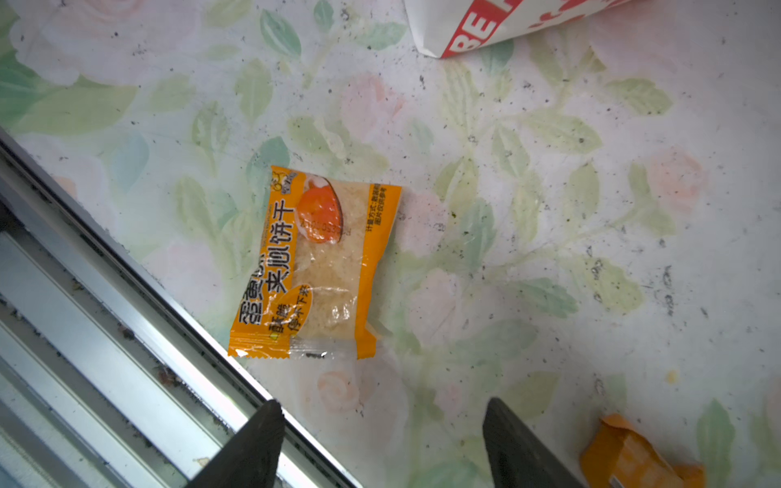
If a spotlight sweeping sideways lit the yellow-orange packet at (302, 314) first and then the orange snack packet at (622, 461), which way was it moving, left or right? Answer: right
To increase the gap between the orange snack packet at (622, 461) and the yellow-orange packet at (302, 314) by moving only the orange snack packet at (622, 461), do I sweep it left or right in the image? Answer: right
